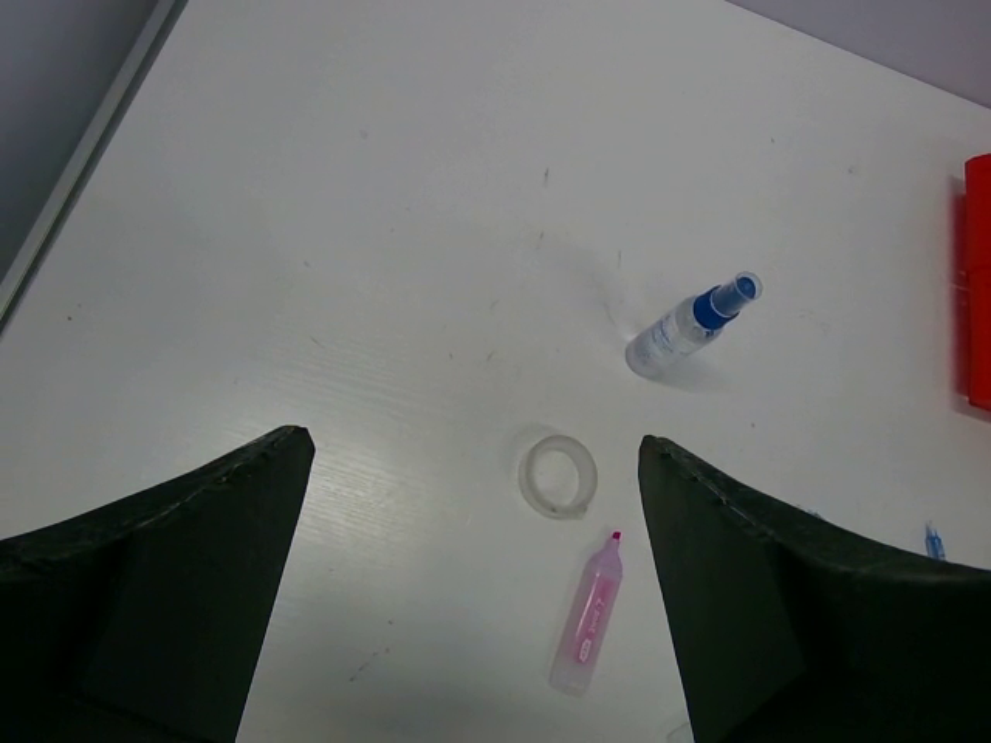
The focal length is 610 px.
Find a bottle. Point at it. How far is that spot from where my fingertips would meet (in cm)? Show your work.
Where the fingertips would meet: pixel (470, 445), depth ≈ 14.9 cm
Bottle: pixel (697, 321), depth ≈ 36.1 cm
Forward = object depth − fingertip depth = 36.1 − 14.9 = 21.2 cm
Right of the fingertips ≈ 12.6 cm
Down from the fingertips ≈ -5.0 cm
Distance = √(forward² + right² + down²) = √(21.2² + 12.6² + (-5.0)²) = 25.2 cm
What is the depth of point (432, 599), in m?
0.372
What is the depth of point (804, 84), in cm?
57.0
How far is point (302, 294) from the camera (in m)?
0.408
